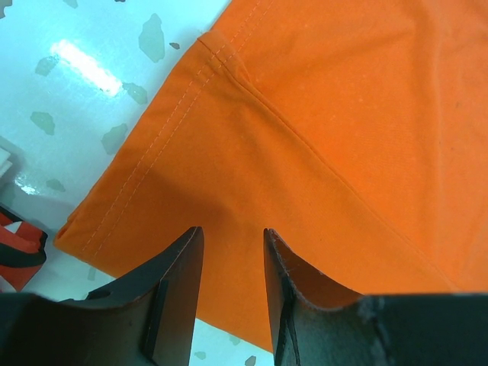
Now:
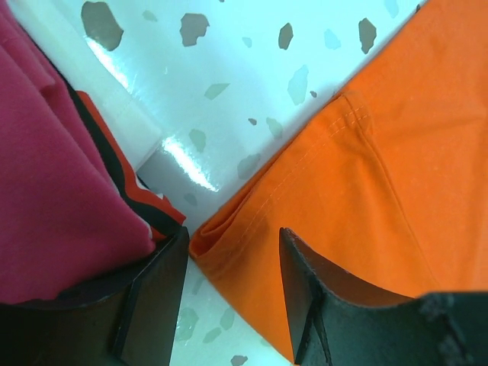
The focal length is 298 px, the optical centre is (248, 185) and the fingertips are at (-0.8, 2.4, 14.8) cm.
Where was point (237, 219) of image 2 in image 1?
[109, 196]
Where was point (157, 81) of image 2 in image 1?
out of view
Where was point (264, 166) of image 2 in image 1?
[128, 136]
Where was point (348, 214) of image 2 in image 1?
[252, 169]
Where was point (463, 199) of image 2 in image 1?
[406, 128]
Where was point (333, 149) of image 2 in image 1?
[210, 101]
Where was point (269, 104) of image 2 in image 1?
[122, 67]
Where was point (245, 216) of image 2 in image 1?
[110, 191]
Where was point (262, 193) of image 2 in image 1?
[124, 164]
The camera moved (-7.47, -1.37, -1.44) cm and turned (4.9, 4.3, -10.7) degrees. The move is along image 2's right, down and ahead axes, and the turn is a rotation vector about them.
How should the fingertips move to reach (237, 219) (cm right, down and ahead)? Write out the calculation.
Match in image 1: (109, 196)
Lens distortion: small
Corrected for the turn = (109, 196) rotated by (-4.9, -4.3, 10.7) degrees = (78, 193)
Disparity in x = 78 - 237 = -159 px
Pixels from centre = 78 - 248 = -170 px
Depth = (focal length · move right - pixels from centre · move ahead) / disparity = (298 · (-7.47) - (-170) · (-1.44)) / (-159) = (-2226.06 - 244.8) / (-159) = -2470.86 / (-159) = 15.5 cm
Right of the camera = (x - centre x) · depth / focal length = (237 - 248) · 15.5 / 298 = -0.6 cm
Down from the camera = (y - centre y) · depth / focal length = (219 - 185) · 15.5 / 298 = 1.8 cm
From the fingertips = (right, down, depth) - fingertips = (-0.6, 1.8, 15.5) - (-0.8, 2.4, 14.8) = (0.2, -0.6, 0.7) cm
Between the fingers? maybe
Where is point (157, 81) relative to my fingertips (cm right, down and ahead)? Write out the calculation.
Match in image 1: out of view, so can't triangulate
Depth by eye ≈ 13.5 cm
Right of the camera = (x - centre x) · depth / focal length = (157 - 248) · 13.5 / 298 = -4.1 cm
Down from the camera = (y - centre y) · depth / focal length = (81 - 185) · 13.5 / 298 = -4.7 cm
From the fingertips = (right, down, depth) - fingertips = (-4.1, -4.7, 13.5) - (-0.8, 2.4, 14.8) = (-3.3, -7.1, -1.3) cm
Between the fingers? no
